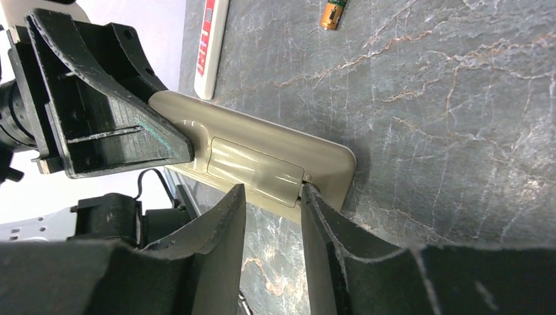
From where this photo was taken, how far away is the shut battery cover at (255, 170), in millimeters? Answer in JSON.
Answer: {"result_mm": 157}
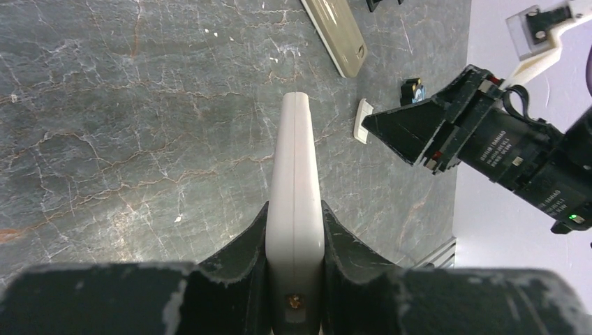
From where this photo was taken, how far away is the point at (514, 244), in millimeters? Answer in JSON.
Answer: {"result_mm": 712}
